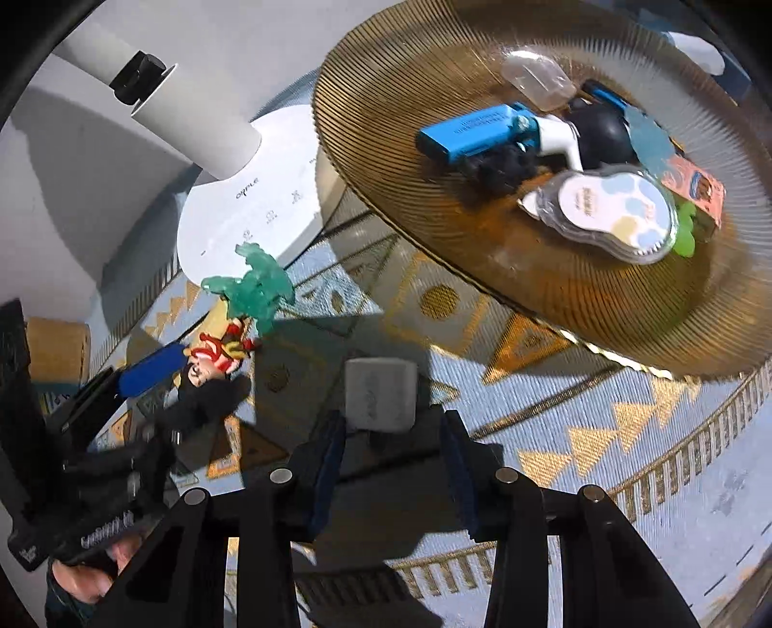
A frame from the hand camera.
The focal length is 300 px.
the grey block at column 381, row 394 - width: 1.2 inches.
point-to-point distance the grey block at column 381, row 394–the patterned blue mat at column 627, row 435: 4.8 inches.
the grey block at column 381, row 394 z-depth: 4.6 inches.
